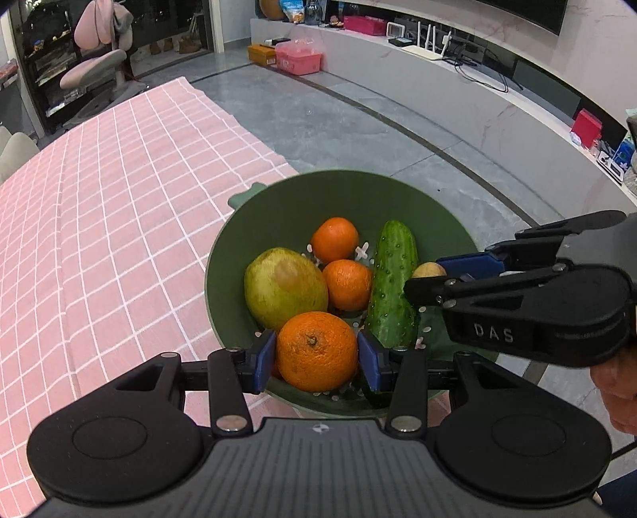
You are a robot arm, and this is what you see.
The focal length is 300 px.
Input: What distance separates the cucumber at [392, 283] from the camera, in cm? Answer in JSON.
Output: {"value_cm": 20.6}
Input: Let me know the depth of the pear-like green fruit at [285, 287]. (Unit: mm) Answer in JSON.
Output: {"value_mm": 203}
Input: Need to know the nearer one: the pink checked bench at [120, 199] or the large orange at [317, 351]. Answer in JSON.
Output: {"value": "large orange"}
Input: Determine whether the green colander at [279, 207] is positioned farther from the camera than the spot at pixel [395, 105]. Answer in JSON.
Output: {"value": false}
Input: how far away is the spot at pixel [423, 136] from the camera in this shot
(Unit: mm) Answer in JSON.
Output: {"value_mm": 1202}
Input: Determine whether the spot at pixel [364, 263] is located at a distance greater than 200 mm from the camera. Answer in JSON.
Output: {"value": true}
